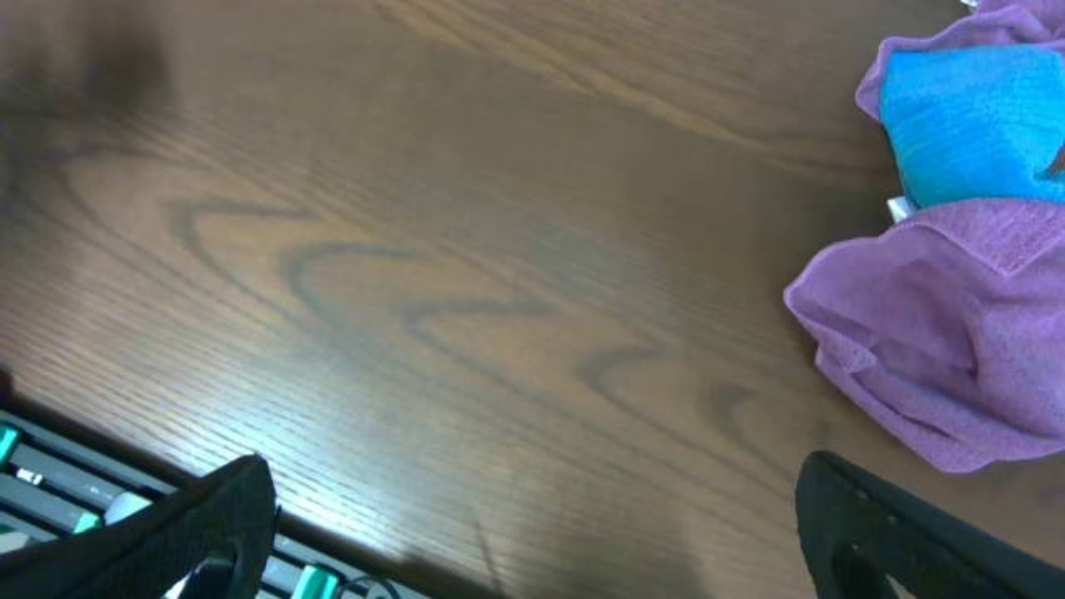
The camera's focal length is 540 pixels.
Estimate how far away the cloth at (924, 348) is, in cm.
37.5
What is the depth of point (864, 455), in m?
0.384
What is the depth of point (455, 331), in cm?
39.7
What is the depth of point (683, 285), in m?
0.409
